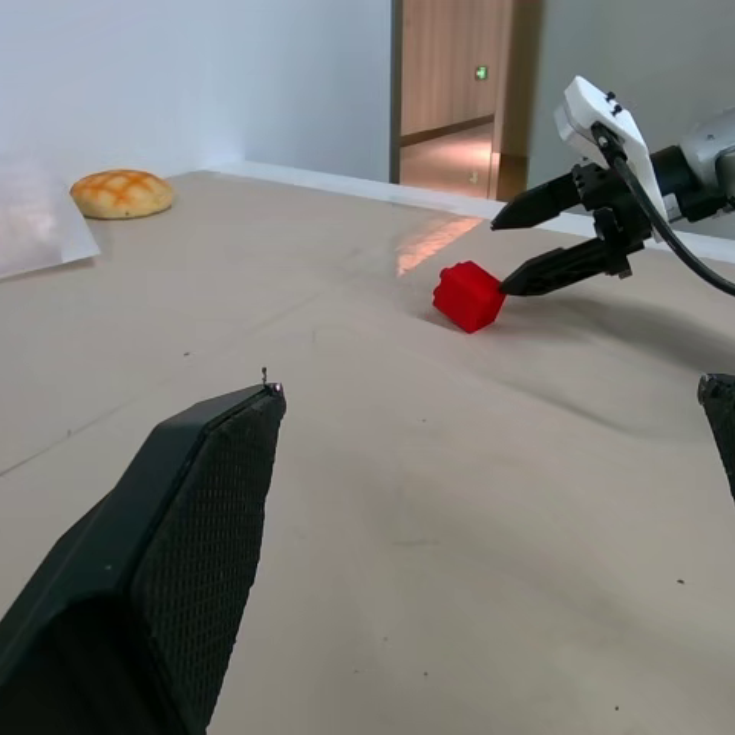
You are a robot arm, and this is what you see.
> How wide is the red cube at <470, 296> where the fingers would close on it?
Roughly 0.048 metres
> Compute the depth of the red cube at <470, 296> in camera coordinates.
Roughly 0.413 metres
